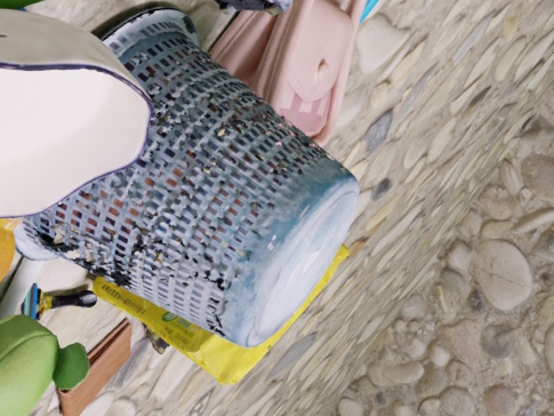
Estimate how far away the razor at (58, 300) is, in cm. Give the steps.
Opposite edges: (22, 301), (95, 305)
Real size across the view ≈ 6.7 cm
Size in the image = √((95 - 22)² + (305 - 301)²) = 73 px
Focal length ≈ 1050 px
Depth = focal length × real size / size in the image = 1050 × 6.7 / 73 = 96.4 cm
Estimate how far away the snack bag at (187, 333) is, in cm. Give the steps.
Opposite edges: (92, 288), (347, 256)
Real size across the view ≈ 23.3 cm
Size in the image = √((347 - 92)² + (288 - 256)²) = 257 px
Depth = focal length × real size / size in the image = 1050 × 23.3 / 257 = 95.2 cm
